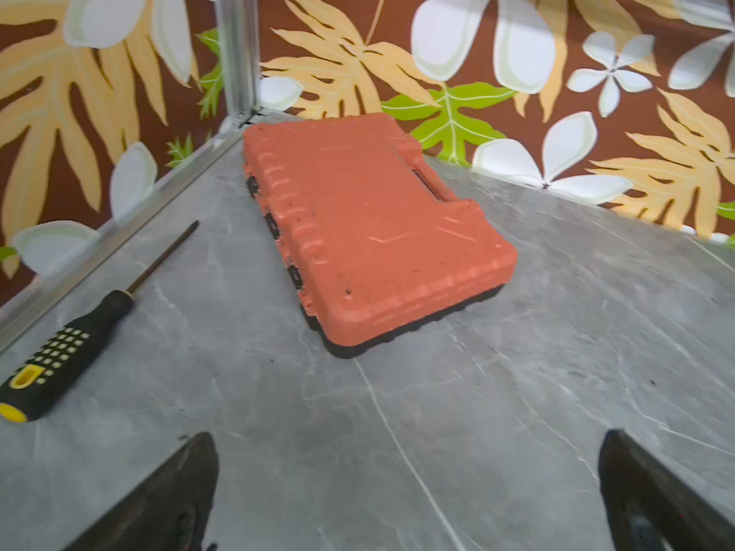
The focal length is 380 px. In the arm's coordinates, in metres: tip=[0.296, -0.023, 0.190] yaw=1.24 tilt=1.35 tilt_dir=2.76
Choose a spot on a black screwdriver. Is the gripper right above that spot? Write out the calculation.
Black screwdriver: pixel (64, 349)
Going straight down, the gripper lands: below the picture
Offset right in the picture ≈ -0.194 m
Offset up in the picture ≈ 0.108 m
Picture right, in the arm's axes = (cos(yaw), sin(yaw)) = (cos(1.24), sin(1.24)) = (0.325, 0.946)
Picture up, in the arm's axes = (-sin(yaw), cos(yaw)) = (-0.946, 0.325)
Move = offset right × picture right + offset up × picture up = -0.194 × (0.325, 0.946) + 0.108 × (-0.946, 0.325) = (-0.165, -0.148) m
Goal = tip + move = (0.296, -0.023) + (-0.165, -0.148) = (0.131, -0.171) m
Length of the move = √((-0.165)² + (-0.148)²) = 0.222 m
Lined up (within 0.02 m)? 0.222 ≥ 0.02, so no
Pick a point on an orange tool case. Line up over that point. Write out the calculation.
Orange tool case: pixel (370, 230)
Going straight down, the gripper lands: below the picture
Offset right in the picture ≈ -0.006 m
Offset up in the picture ≈ 0.222 m
Picture right, in the arm's axes = (cos(yaw), sin(yaw)) = (cos(1.24), sin(1.24)) = (0.325, 0.946)
Picture up, in the arm's axes = (-sin(yaw), cos(yaw)) = (-0.946, 0.325)
Move = offset right × picture right + offset up × picture up = -0.006 × (0.325, 0.946) + 0.222 × (-0.946, 0.325) = (-0.212, 0.066) m
Goal = tip + move = (0.296, -0.023) + (-0.212, 0.066) = (0.084, 0.043) m
Length of the move = √((-0.212)² + 0.066²) = 0.222 m
Lined up before moving (within 0.02 m)? 0.222 ≥ 0.02, so no
